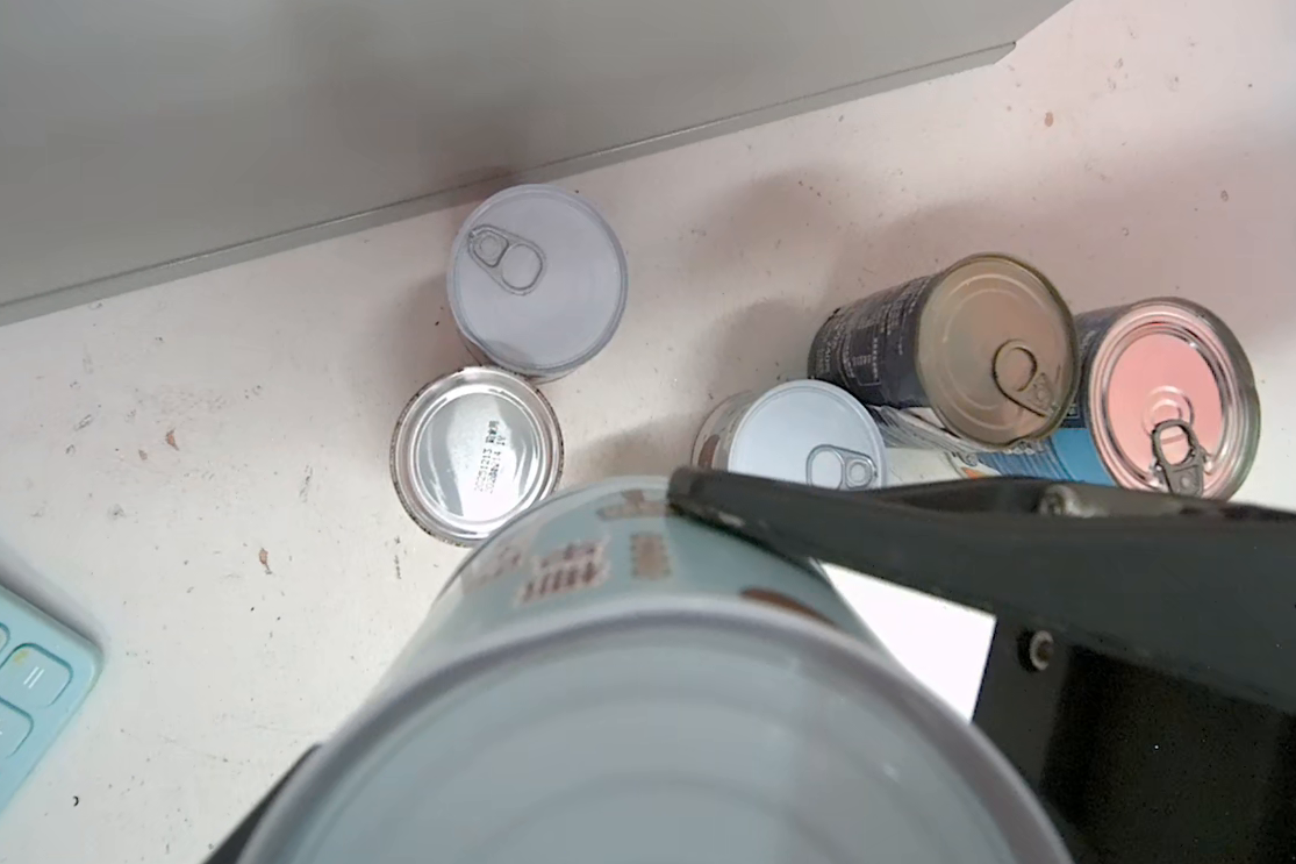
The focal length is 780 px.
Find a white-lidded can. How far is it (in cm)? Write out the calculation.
Pixel: (536, 270)
Edge pixels: (510, 370), (564, 190)
Apparent span = sqrt((564 - 510)**2 + (370 - 190)**2) = 188 px
True span ~ 7.4 cm
Depth = focal length * true span / apparent span = 780 * 7.4 / 188 = 30.7 cm
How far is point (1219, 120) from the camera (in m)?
0.48
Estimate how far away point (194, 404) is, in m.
0.34
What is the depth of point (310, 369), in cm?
35.6
